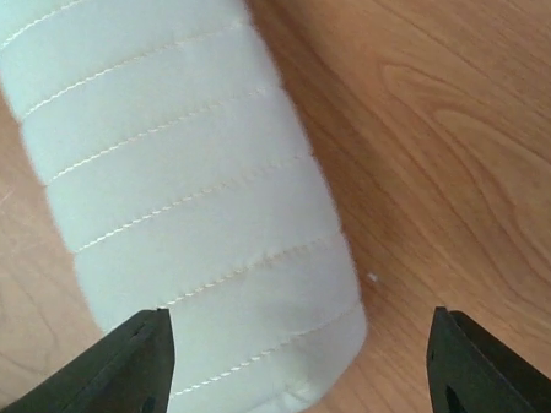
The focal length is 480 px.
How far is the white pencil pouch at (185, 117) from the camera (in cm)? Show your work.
Real size ~ 8.4 cm
Edges: (41, 180), (279, 78)
Size in the image = sqrt((279 - 41)**2 + (180 - 78)**2) = 259 px
Distance = focal length * real size / size in the image = 480 * 8.4 / 259 = 15.6 cm
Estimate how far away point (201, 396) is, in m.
0.14
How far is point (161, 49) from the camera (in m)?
0.15
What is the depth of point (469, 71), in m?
0.18
